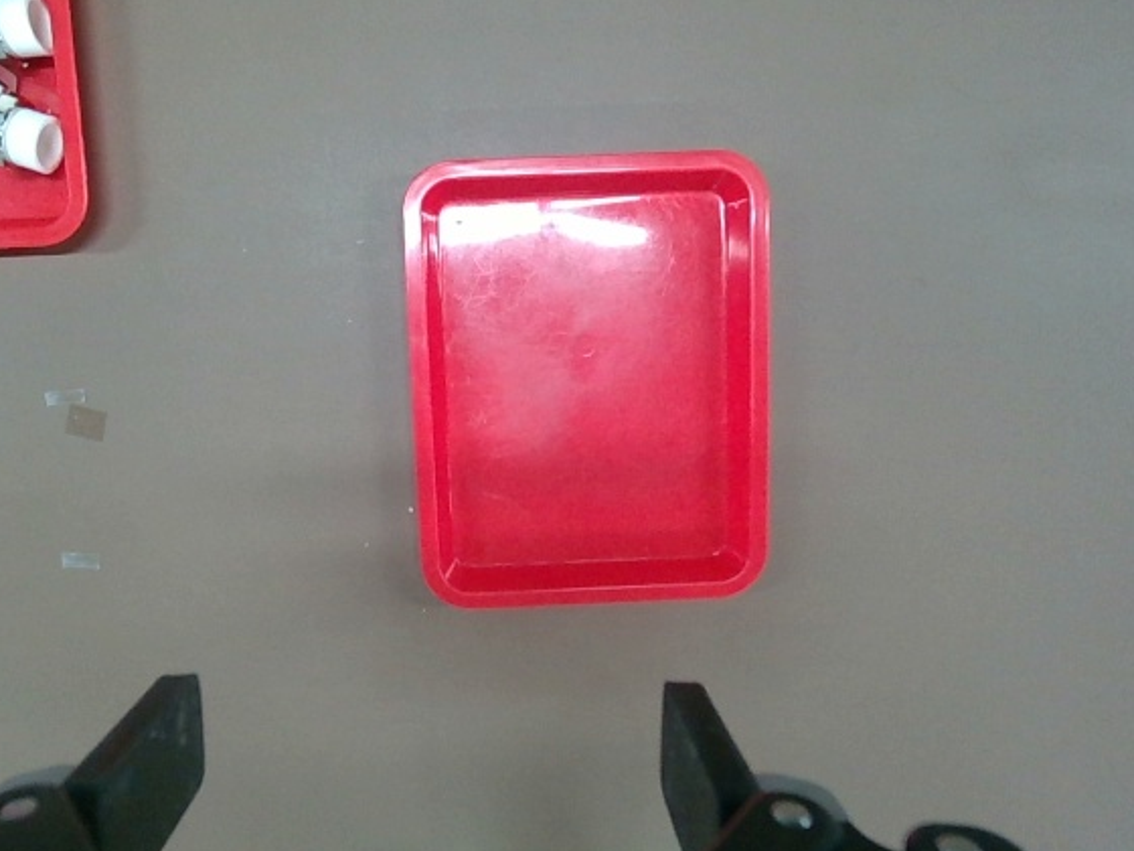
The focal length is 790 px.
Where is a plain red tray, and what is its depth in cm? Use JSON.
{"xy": [588, 288], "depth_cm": 59.9}
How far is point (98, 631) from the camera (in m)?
0.633
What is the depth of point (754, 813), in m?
0.107
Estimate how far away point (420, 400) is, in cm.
58.2
